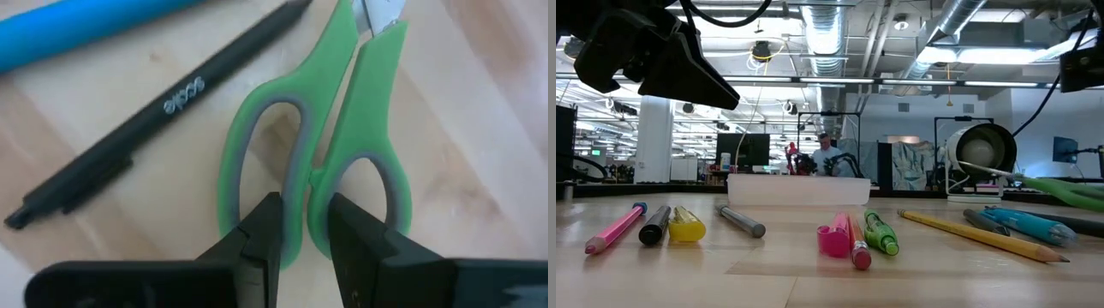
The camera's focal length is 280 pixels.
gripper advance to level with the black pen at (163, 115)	1.0 cm.
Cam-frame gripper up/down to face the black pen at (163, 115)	Up.
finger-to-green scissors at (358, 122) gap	3.8 cm.
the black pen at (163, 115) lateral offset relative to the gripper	5.3 cm to the left.
